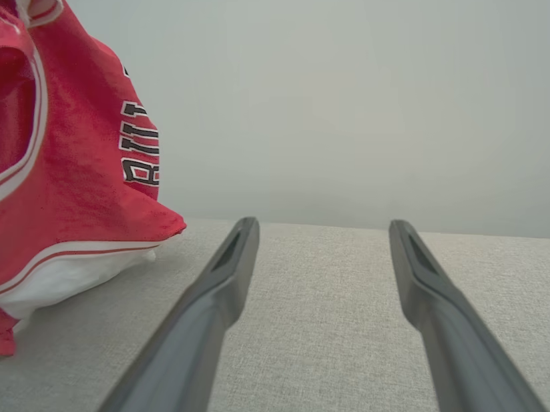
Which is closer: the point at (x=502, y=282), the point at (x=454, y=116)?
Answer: The point at (x=502, y=282)
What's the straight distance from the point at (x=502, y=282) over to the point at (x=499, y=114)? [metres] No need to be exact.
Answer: About 0.34 metres
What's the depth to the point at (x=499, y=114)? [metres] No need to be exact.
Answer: About 0.51 metres
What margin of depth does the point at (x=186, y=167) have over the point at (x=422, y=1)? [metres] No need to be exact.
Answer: About 0.30 metres
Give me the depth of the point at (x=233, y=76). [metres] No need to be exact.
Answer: About 0.63 metres
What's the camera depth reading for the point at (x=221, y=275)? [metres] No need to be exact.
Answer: About 0.09 metres
